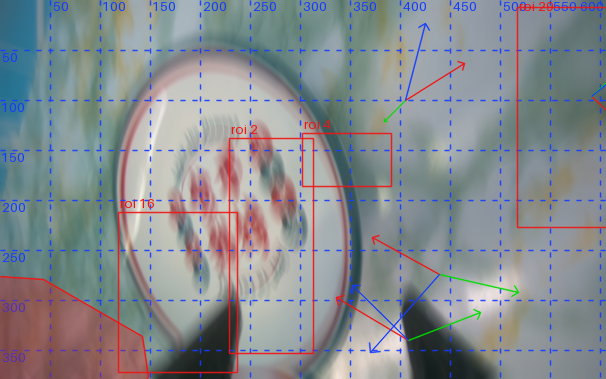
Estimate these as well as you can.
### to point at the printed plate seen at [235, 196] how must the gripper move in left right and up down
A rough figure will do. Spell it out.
left: five centimetres; up: two centimetres

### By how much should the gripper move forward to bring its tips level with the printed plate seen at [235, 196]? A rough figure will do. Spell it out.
six centimetres

